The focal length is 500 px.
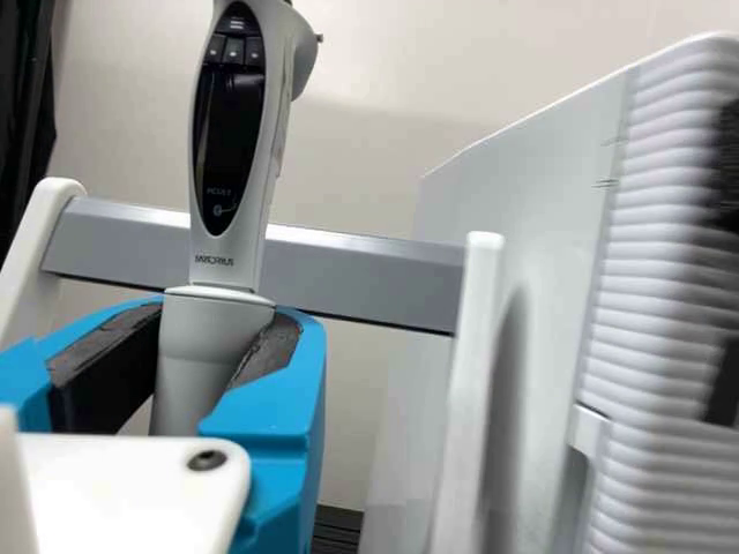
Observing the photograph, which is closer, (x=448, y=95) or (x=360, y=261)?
(x=360, y=261)

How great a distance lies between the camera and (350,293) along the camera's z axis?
28.2 cm

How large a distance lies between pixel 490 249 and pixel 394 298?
5.9cm

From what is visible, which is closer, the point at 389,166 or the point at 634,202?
the point at 634,202

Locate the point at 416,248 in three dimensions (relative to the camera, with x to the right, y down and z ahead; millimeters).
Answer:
(27, -17, 286)

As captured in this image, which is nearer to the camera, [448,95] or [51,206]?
[51,206]

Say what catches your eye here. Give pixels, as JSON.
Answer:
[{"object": "pipette", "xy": [237, 151]}]

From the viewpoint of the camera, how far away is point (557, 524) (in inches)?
9.17

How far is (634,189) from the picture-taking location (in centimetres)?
21.7

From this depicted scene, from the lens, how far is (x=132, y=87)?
104.6 centimetres

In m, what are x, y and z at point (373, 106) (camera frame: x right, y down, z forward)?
(0.009, -0.341, 1.004)

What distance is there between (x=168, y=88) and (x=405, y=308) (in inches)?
37.93

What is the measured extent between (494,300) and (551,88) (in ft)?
2.772

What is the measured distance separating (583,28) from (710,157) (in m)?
0.929

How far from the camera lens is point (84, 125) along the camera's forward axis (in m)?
1.056

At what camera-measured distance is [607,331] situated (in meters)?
0.219

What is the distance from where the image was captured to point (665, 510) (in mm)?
197

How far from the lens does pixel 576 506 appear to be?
0.222 metres
